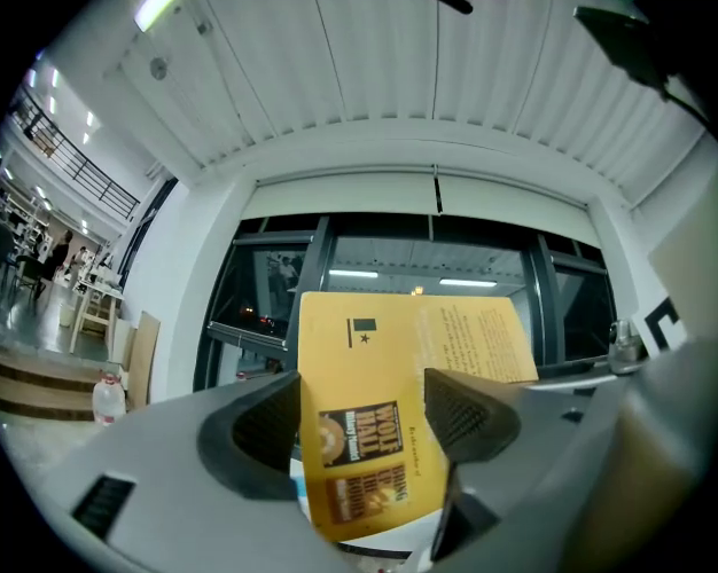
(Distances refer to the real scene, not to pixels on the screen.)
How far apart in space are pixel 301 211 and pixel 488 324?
1.390 m

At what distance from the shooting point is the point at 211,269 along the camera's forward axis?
46.23 inches

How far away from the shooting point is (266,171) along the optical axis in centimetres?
139.5

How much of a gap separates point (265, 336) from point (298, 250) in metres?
0.651

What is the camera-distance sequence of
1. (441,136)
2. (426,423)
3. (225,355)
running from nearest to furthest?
(426,423) → (441,136) → (225,355)

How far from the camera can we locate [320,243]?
1.155 m

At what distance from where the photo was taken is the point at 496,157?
3.107 ft

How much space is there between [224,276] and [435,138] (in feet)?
6.683

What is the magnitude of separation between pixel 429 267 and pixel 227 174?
365.5 centimetres

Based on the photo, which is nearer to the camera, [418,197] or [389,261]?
[418,197]

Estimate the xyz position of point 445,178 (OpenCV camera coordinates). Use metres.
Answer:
(0.677, -0.853, 1.142)

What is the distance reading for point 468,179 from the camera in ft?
3.644

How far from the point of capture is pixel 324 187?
1.299 metres

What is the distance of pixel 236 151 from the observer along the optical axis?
4.604ft

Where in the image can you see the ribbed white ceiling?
[430, 61]

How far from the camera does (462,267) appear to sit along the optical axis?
3.212 m

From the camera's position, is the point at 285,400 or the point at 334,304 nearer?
the point at 285,400

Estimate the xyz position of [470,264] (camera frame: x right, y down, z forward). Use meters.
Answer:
(2.203, -0.445, 3.046)
